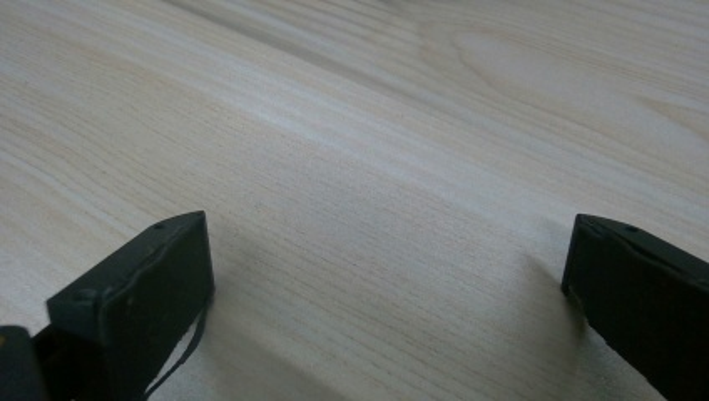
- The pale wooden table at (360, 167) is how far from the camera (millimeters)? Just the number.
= 114
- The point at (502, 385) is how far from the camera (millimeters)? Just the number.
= 86
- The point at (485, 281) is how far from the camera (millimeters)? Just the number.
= 98
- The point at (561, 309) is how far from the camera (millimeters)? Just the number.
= 94
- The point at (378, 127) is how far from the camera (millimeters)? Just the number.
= 121
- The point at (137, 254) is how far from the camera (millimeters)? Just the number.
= 61
